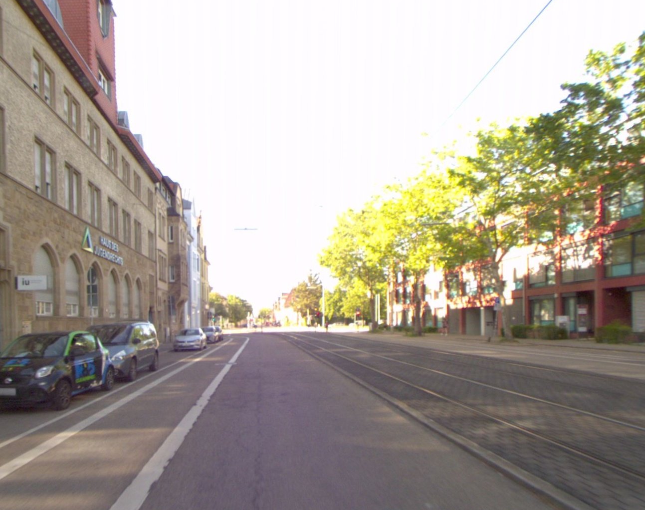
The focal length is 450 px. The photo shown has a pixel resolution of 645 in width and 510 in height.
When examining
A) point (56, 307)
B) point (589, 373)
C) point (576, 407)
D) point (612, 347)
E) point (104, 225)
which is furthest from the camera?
point (612, 347)

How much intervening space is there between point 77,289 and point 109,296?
3630mm

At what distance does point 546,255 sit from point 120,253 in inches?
1153

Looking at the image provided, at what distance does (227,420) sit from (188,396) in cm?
282

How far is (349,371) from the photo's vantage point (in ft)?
45.6

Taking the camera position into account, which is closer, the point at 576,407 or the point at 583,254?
the point at 576,407

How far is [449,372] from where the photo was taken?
13402 mm

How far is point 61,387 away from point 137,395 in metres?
2.40

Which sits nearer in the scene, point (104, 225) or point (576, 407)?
point (576, 407)

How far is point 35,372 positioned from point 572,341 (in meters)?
30.2

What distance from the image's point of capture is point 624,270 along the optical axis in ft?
94.2

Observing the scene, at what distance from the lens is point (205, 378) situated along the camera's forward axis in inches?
517

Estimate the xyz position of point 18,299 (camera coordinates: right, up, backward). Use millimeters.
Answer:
(-10336, -1413, -13948)

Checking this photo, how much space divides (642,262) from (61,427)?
32928 mm

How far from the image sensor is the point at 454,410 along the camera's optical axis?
777 cm

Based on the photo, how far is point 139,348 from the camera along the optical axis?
12.7 m

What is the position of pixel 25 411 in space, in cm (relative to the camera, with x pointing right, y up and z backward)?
(-543, -280, -722)

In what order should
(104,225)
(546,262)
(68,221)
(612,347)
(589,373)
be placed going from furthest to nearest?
(546,262) → (612,347) → (104,225) → (68,221) → (589,373)

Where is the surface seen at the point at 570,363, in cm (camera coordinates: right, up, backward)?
(878, -405, -1762)

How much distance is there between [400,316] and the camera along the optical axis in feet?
228

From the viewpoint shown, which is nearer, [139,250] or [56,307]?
[56,307]

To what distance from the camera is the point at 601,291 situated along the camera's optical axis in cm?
2992

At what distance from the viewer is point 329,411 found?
818 centimetres
